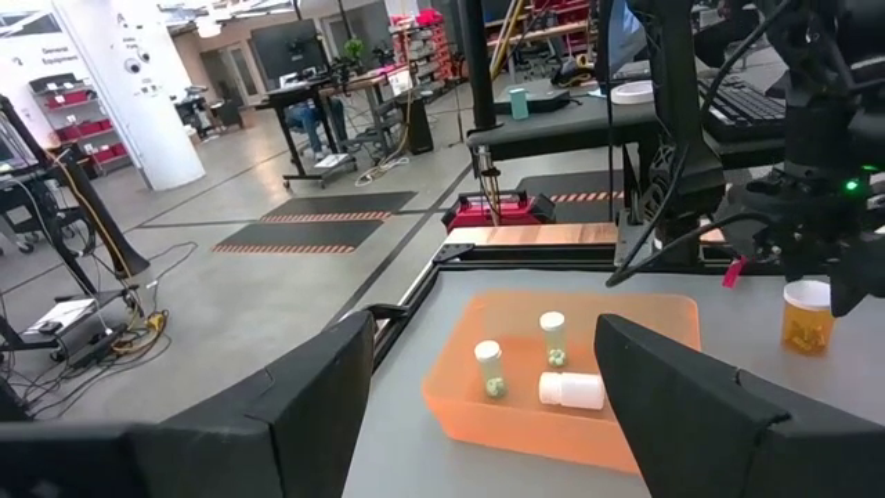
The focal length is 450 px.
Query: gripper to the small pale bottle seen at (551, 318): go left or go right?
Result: right
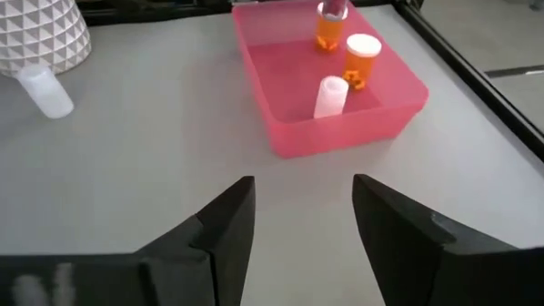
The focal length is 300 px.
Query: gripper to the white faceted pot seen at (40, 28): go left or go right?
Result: left
